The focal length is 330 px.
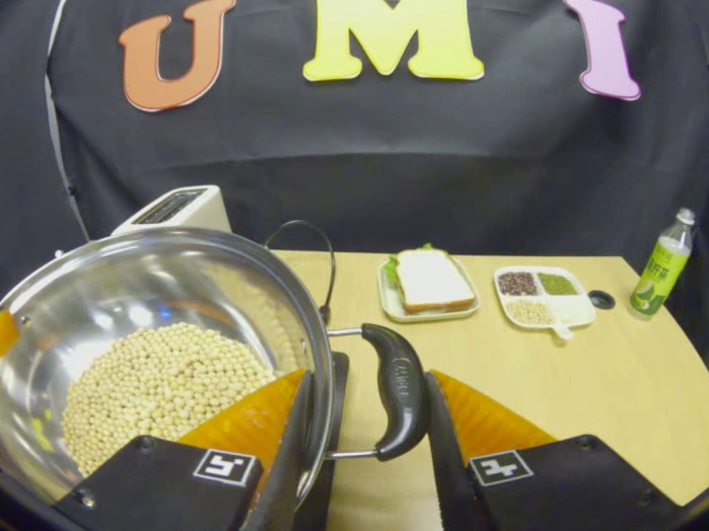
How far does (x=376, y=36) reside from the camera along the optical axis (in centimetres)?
50.5

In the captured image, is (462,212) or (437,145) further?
(462,212)

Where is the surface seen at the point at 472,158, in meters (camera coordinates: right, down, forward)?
(0.245, -0.250, 0.613)

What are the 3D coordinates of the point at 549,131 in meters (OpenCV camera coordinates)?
(0.417, -0.321, 0.551)

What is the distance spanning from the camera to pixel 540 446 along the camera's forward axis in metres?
0.067

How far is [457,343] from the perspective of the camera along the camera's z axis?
16.72 inches

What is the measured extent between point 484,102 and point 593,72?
0.966 feet

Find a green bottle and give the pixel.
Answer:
(662, 262)

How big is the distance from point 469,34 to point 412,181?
396mm

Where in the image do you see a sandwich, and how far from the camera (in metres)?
[429, 284], 0.489 metres

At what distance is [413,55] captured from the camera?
1.713ft

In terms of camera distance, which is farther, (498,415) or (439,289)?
(439,289)

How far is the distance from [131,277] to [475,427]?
0.275 meters

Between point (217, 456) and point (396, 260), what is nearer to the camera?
point (217, 456)

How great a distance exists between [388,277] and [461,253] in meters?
0.289

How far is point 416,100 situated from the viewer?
1.879ft

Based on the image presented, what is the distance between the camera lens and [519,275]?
52.0 centimetres

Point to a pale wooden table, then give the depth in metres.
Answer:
(604, 383), 0.314 metres

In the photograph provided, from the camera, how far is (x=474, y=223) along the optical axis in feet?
2.287

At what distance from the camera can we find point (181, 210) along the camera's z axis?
0.458 meters
